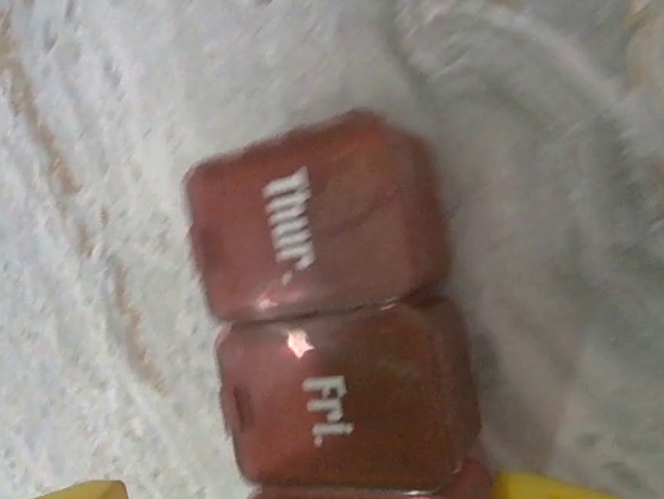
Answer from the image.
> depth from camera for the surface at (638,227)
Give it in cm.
9.3 centimetres
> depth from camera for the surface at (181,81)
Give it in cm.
13.1 centimetres
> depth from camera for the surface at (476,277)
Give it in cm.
10.5 centimetres
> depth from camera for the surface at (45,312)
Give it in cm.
15.7 centimetres
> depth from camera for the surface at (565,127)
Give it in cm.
9.7 centimetres
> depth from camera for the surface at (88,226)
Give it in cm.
14.7 centimetres
